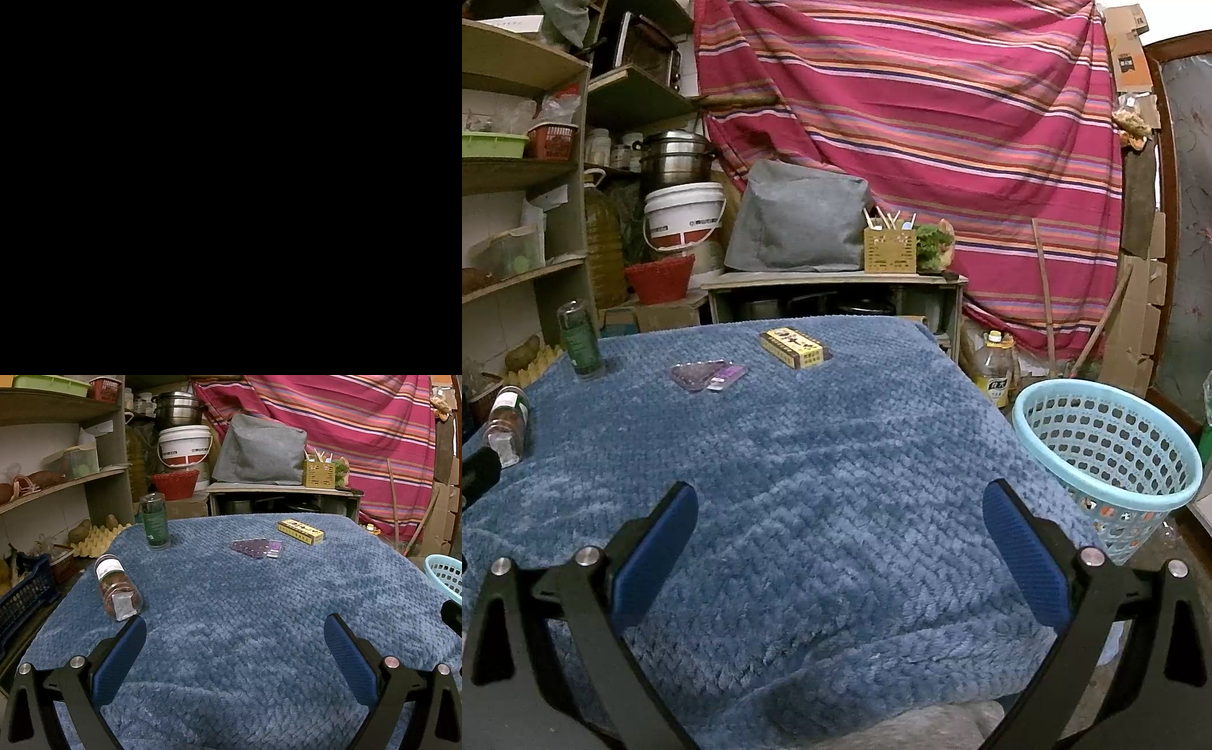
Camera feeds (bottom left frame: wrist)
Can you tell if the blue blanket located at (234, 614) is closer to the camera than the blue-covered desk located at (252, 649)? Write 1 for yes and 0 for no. 0
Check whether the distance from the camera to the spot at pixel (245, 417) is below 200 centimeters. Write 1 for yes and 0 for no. 1
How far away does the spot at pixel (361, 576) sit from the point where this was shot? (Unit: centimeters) Roughly 34.8 centimeters from the viewpoint.
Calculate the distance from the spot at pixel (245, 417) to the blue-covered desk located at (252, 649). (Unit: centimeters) My estimate is 110.1 centimeters.
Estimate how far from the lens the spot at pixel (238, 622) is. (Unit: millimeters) 277 millimeters or so.
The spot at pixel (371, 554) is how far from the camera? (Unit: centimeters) It's roughly 41.3 centimeters from the lens.
